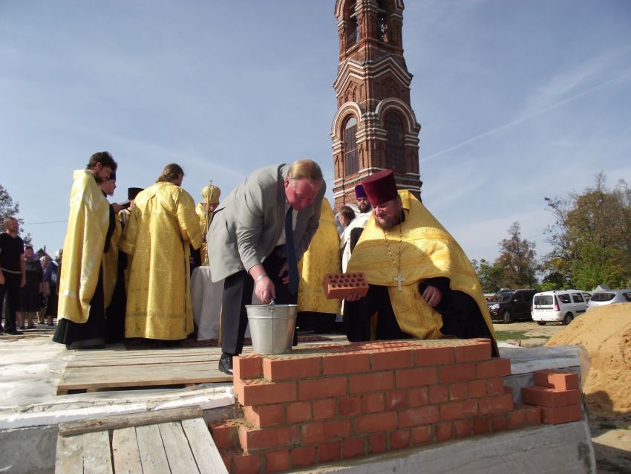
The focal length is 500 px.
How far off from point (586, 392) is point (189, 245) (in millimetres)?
5604

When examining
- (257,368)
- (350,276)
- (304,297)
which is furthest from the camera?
(304,297)

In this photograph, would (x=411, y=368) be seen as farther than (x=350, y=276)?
No

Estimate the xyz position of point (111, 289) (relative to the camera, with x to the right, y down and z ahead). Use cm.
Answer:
(-196, 50, 478)

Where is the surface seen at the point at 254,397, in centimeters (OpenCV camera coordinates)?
(-27, 71, 221)

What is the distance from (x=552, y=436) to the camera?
2.91 metres

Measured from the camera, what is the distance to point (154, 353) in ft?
12.6

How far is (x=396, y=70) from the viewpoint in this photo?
3073cm

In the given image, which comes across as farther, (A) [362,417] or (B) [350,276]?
(B) [350,276]

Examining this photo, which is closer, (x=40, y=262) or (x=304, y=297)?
(x=304, y=297)

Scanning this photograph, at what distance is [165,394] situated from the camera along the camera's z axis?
2.49 m

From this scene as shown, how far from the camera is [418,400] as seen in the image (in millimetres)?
2572

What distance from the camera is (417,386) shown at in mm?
2578

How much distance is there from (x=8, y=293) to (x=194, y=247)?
4536mm

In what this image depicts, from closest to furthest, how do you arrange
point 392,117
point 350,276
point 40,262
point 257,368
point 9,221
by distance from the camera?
point 257,368, point 350,276, point 9,221, point 40,262, point 392,117

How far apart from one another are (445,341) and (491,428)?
1.74 feet

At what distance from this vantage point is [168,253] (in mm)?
4602

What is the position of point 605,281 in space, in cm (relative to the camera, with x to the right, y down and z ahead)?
(1878, 286, 3219)

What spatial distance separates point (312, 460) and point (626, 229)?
4354 cm

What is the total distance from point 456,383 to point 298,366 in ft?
3.12

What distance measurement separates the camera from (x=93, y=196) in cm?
441

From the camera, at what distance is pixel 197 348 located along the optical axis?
4.42 m

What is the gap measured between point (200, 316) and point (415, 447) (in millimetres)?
3007
